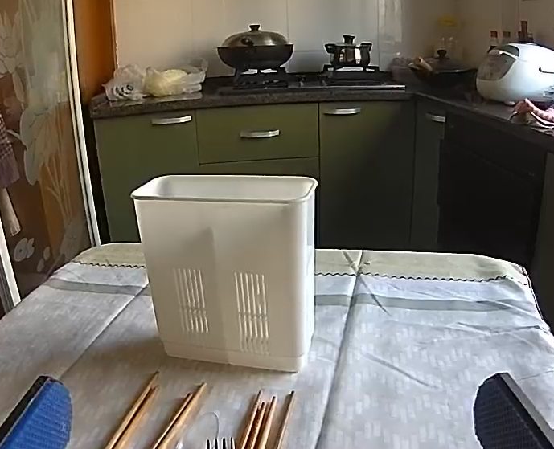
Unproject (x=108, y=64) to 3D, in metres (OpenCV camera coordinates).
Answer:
(-0.777, -0.749, 2.125)

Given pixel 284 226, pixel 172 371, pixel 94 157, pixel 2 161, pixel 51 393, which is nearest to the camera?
pixel 51 393

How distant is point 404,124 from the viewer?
1.916m

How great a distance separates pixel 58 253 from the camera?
4.720 feet

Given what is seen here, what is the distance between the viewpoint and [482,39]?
2085 millimetres

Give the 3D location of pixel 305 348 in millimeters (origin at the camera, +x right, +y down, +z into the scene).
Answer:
(24, 104, 408)

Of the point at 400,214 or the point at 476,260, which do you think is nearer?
the point at 476,260

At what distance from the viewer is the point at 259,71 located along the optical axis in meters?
2.074

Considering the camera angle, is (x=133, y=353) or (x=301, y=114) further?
(x=301, y=114)

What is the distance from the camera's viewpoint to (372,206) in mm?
2040

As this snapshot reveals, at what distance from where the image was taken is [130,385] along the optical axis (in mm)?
402

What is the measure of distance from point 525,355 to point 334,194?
161.6 centimetres

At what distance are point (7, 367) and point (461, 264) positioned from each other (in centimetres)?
53.8

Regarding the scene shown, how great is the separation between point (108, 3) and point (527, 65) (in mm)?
1830

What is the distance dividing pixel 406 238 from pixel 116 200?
123.2 cm

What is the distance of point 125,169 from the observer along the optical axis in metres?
1.879

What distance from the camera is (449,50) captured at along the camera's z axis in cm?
224.8

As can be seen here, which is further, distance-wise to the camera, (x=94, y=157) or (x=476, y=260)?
(x=94, y=157)

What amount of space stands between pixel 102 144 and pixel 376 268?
1515 mm

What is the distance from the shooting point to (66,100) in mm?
1597

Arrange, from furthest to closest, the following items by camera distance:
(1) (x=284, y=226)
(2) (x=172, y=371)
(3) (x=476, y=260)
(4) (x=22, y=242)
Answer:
(4) (x=22, y=242) → (3) (x=476, y=260) → (2) (x=172, y=371) → (1) (x=284, y=226)

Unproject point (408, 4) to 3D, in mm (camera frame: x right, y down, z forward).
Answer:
(664, -1118, 2275)

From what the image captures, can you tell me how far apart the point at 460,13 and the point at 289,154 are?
4.076 ft
